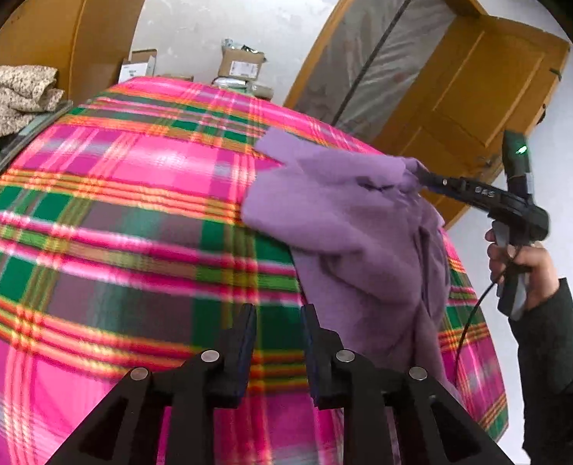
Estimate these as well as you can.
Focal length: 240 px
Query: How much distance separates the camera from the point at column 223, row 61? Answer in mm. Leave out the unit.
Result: 891
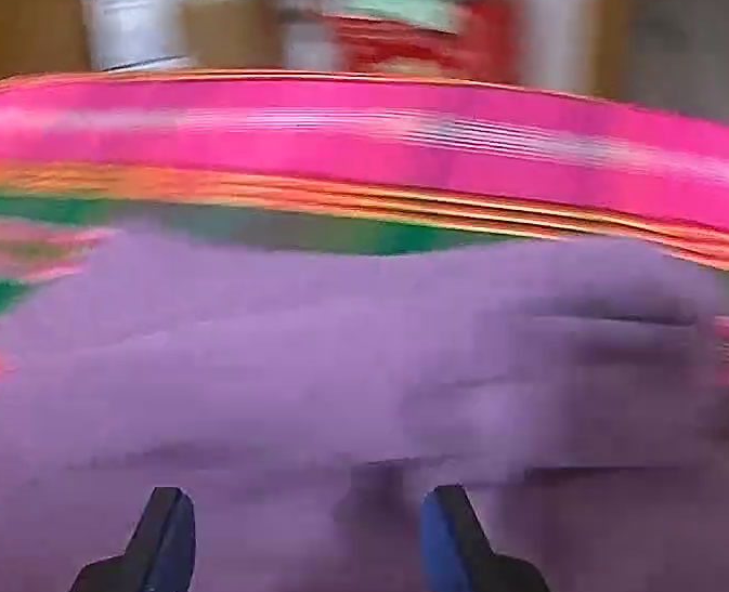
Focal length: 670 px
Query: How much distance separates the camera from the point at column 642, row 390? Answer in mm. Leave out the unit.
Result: 179
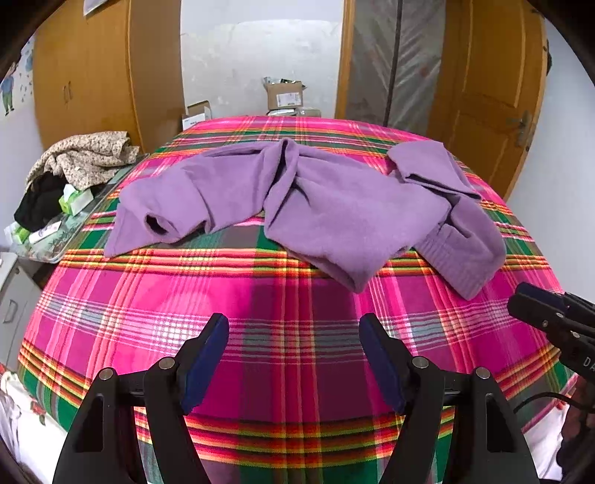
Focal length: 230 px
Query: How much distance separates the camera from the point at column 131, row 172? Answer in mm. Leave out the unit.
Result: 334
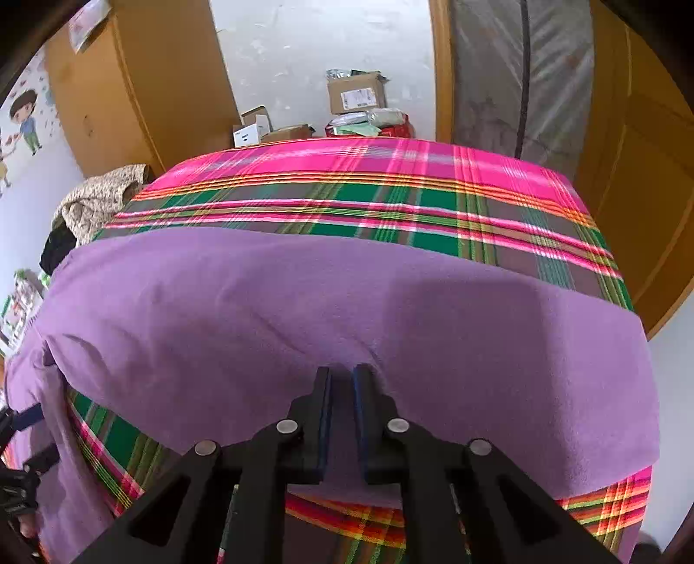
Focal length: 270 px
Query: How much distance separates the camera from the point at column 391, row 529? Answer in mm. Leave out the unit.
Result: 82
